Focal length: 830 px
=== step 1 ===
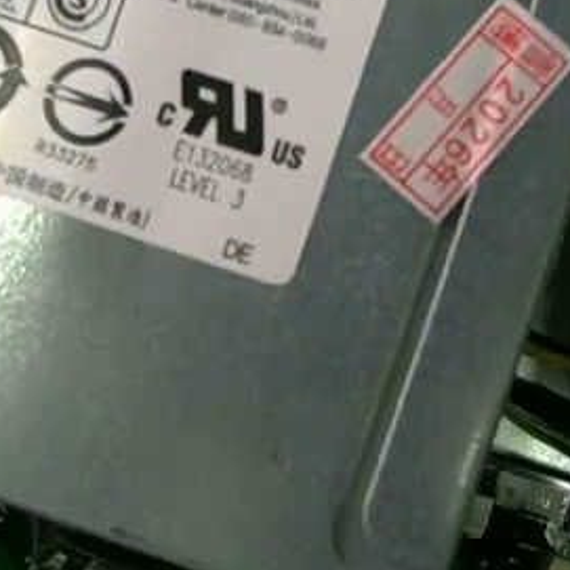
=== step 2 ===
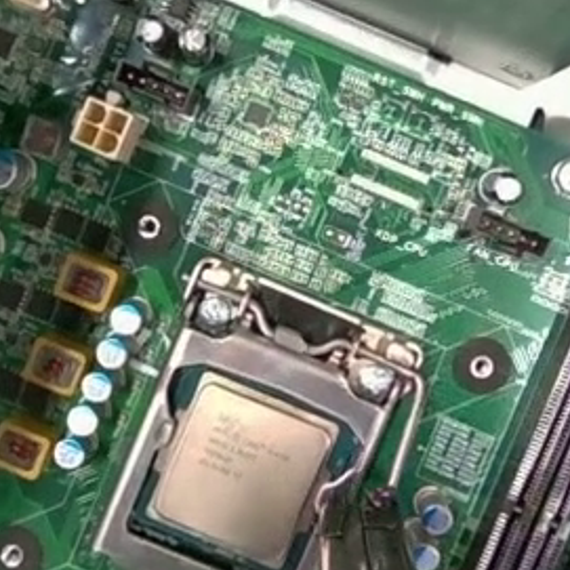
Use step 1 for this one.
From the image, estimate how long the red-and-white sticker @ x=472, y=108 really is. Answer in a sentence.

The longest visible dimension of the red-and-white sticker @ x=472, y=108 is 1.5cm.

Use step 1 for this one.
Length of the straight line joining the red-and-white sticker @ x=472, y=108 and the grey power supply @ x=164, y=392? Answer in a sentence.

The Euclidean distance from the red-and-white sticker @ x=472, y=108 to the grey power supply @ x=164, y=392 measures 2.8cm.

